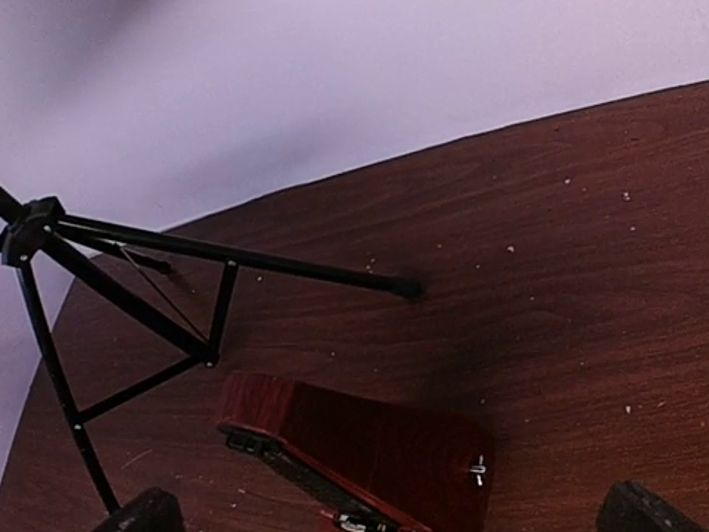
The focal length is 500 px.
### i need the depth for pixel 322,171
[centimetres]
60.8 centimetres

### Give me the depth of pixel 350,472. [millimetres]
211 millimetres

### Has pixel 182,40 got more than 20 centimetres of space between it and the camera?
yep

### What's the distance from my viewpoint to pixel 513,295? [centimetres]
38.8 centimetres

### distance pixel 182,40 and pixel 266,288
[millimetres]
286 millimetres

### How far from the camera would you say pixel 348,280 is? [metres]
0.411 metres

